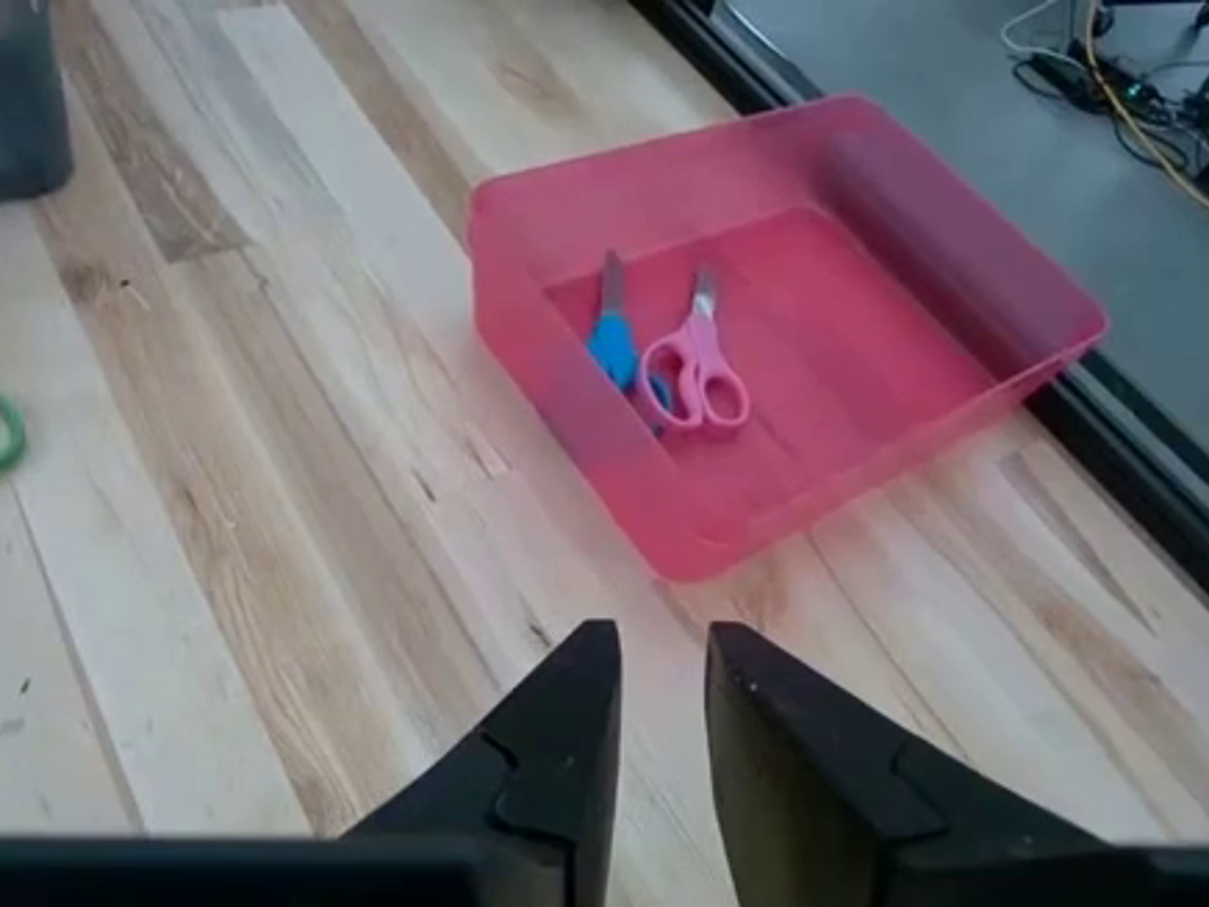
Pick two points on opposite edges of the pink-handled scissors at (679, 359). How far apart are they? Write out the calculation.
Actual span ≈ 4.1 cm
Edge pixels: (639, 371), (719, 348)
Span in pixels = √((719 - 639)² + (371 - 348)²) = 83 px
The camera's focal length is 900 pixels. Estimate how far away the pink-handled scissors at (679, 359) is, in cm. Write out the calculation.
Distance = focal length · actual span / span in pixels = 900 · 4.1 / 83 = 44.5 cm
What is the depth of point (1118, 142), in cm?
255.2
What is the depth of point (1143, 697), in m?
0.395
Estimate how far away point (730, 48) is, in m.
0.586
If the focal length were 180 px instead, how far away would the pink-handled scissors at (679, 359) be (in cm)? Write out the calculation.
Distance = focal length · actual span / span in pixels = 180 · 4.1 / 83 = 8.9 cm
